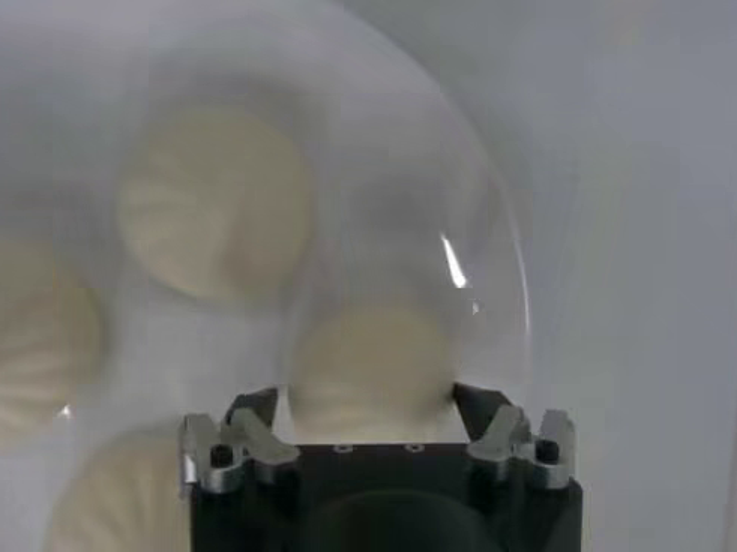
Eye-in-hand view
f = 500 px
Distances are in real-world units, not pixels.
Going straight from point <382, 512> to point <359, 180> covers 146 mm.
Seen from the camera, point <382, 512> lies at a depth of 131 mm.
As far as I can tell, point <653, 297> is 307 mm from the camera.
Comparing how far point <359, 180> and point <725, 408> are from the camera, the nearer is point <359, 180>.
